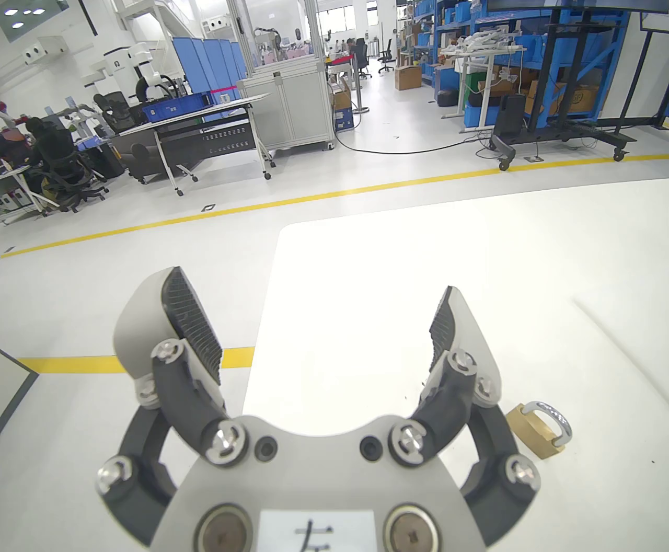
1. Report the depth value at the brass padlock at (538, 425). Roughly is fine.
0.2 m.
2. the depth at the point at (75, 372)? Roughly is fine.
1.2 m.
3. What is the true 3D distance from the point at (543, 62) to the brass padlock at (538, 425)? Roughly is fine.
2.7 m.
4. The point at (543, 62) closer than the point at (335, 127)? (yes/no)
Yes.
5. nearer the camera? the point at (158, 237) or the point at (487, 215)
The point at (487, 215).
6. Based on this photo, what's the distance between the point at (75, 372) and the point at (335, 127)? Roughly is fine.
4.0 m.
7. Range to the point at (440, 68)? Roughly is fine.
3.7 m.
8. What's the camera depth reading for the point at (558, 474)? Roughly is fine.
0.2 m.
